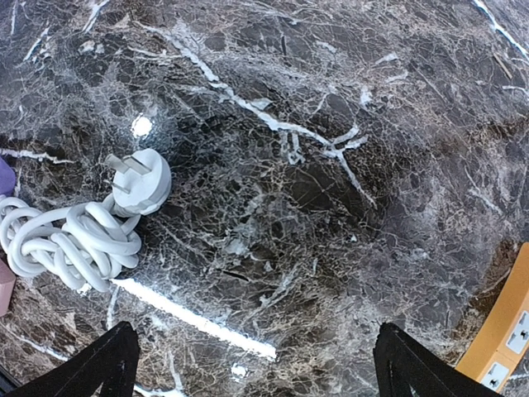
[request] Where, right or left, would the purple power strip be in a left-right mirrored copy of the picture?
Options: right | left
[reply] right
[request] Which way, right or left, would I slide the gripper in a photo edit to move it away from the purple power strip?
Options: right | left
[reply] right
